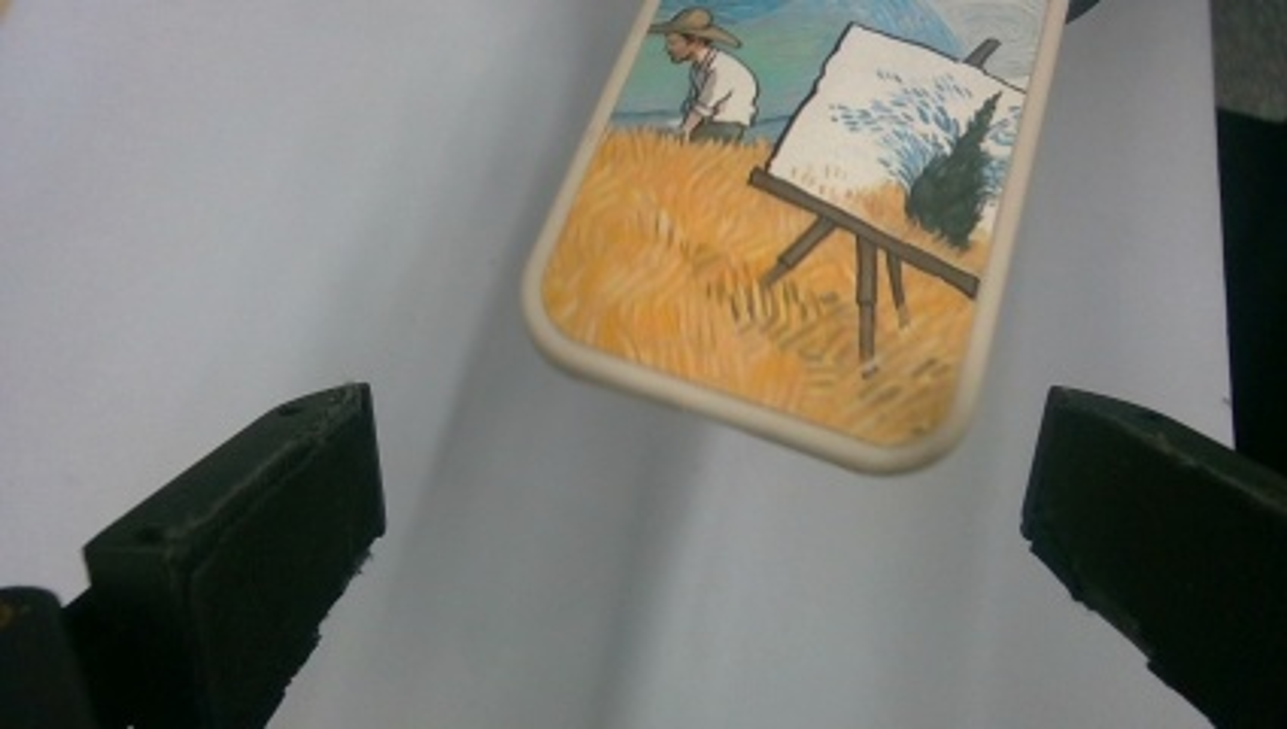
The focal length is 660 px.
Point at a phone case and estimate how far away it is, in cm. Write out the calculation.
Position in the image: (766, 277)
Endpoints: (581, 150), (1008, 246)
Apparent size = √((1008 − 581)² + (246 − 150)²) = 438 px
Physical size ≈ 7.8 cm
Distance from the camera = focal length × physical size / apparent size = 660 × 7.8 / 438 = 11.8 cm
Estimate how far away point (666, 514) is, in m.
0.217
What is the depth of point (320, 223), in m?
0.253
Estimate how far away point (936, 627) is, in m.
0.204
